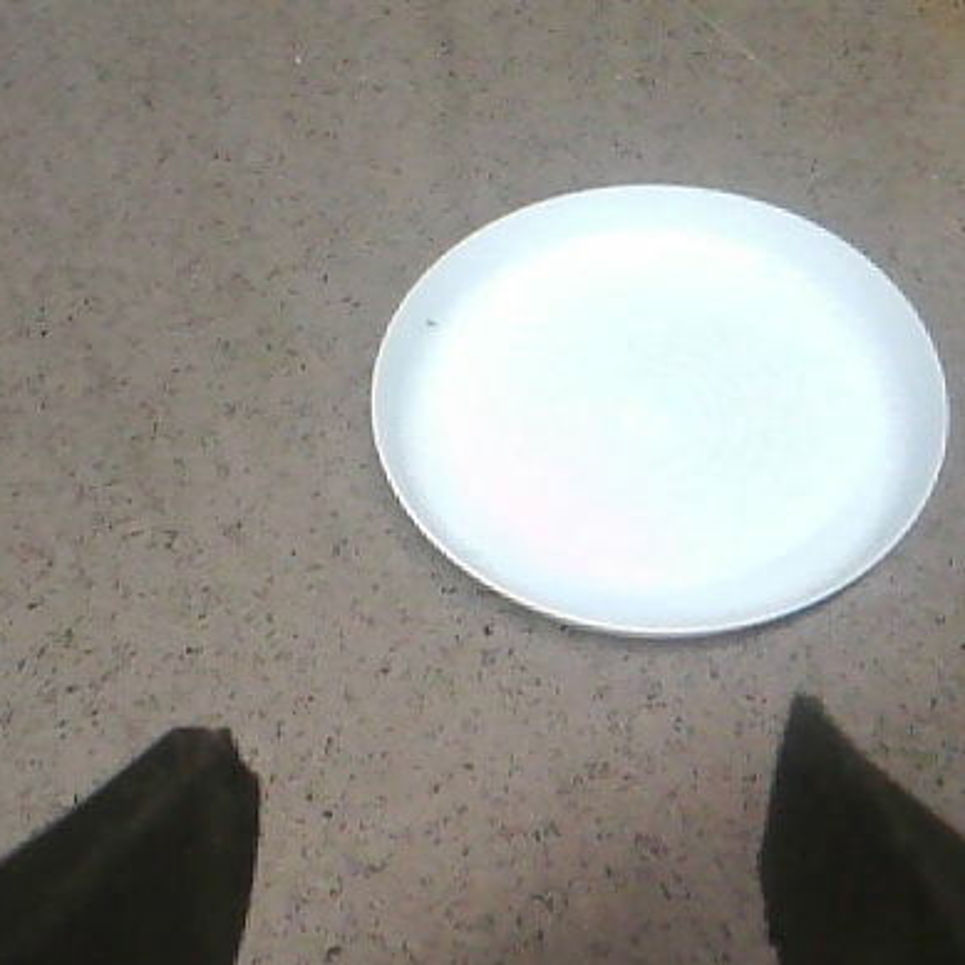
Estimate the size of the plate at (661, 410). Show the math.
Actual span ≈ 18.1 cm
Edges: (373, 411), (946, 411)
Apparent span = 946 − 373 = 573 px
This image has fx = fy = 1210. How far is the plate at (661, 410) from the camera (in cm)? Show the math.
Depth = focal length × actual span ÷ apparent span = 1210 × 18.1 ÷ 573 = 38.2 cm
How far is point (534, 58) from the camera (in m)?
0.51
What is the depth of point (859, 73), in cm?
49.6
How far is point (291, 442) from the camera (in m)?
0.41
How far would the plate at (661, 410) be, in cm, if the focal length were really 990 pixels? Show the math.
Depth = focal length × actual span ÷ apparent span = 990 × 18.1 ÷ 573 = 31.3 cm
